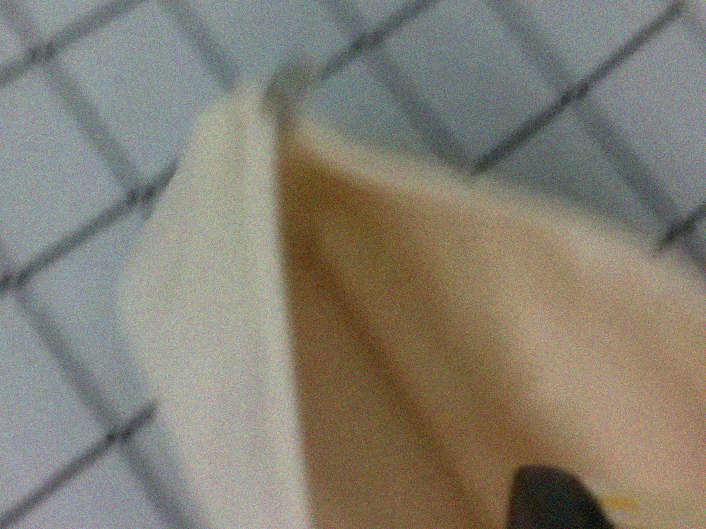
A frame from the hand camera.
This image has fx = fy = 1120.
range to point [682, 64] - 35.2 cm
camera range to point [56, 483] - 28.6 cm
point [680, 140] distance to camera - 34.4 cm
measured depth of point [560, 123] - 34.0 cm
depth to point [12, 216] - 30.4 cm
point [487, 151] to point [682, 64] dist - 7.0 cm
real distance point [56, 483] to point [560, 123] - 17.7 cm
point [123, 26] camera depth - 32.6 cm
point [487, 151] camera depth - 33.3 cm
